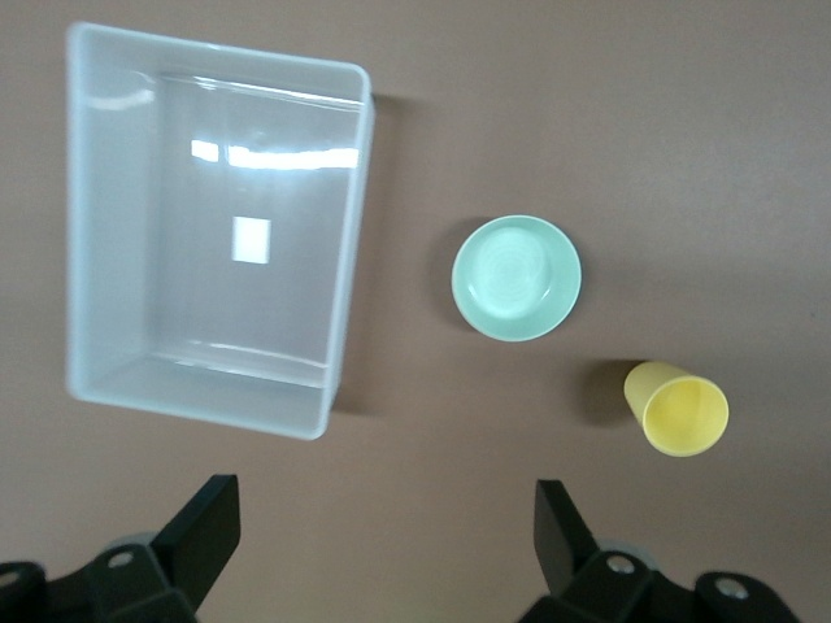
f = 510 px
Input: how far left or right do the fingers have to go to be in line with the cup located at (679, 408)
Measure in cm.
Output: 27.5 to the right
Input: What's the along-axis gap between the gripper tips and the cup located at (679, 408)? Measure in cm. Leave out the unit.
Output: 34.2
